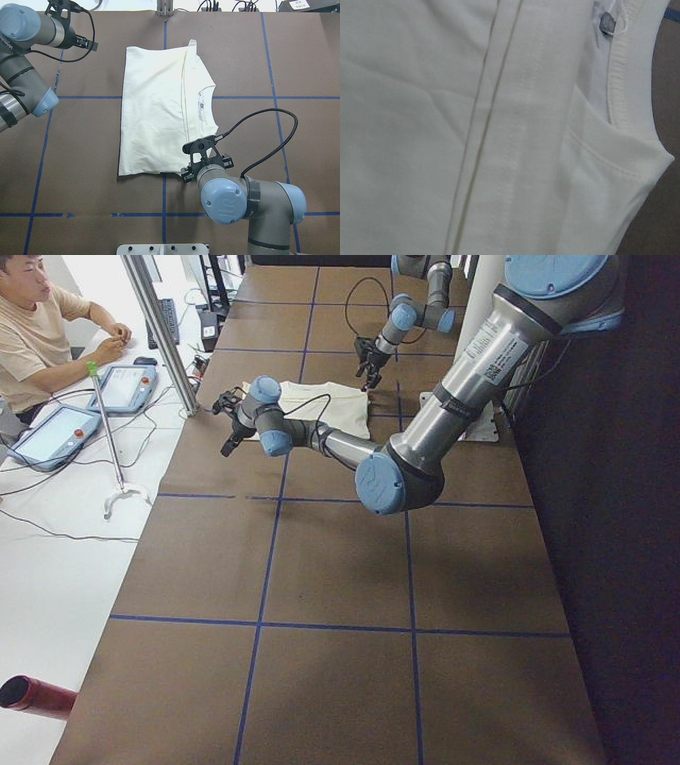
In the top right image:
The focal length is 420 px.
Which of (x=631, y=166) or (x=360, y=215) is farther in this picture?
(x=631, y=166)

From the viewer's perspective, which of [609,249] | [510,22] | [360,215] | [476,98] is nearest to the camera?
[360,215]

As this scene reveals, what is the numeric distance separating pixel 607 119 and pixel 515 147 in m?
0.06

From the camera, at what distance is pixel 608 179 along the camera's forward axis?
0.23 m

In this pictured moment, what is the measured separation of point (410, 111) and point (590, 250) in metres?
0.12

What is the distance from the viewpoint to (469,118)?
23.1cm

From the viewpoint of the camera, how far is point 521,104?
24.2 centimetres

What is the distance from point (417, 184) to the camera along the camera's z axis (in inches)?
8.21

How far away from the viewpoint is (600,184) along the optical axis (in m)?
0.23

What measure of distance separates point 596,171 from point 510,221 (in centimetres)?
5.7

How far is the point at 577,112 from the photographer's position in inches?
9.73

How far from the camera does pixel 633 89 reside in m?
0.27

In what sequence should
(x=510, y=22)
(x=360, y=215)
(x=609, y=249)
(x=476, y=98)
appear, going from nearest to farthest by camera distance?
(x=360, y=215)
(x=609, y=249)
(x=476, y=98)
(x=510, y=22)

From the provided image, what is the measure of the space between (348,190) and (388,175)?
0.02 meters

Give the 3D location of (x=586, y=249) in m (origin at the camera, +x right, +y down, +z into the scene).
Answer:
(0.038, 0.062, 0.214)

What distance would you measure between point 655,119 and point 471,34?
12.3 cm

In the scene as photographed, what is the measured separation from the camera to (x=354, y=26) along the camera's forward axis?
238 millimetres

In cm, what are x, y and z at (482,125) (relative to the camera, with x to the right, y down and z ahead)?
(-1.5, -0.1, 23.1)

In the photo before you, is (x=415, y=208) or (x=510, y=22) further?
(x=510, y=22)

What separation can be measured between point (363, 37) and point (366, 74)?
2.5 centimetres

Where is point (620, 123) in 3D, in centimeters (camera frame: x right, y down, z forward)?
(6.5, -0.2, 25.1)

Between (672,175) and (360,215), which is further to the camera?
(672,175)

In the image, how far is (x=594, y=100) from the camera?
0.25 metres
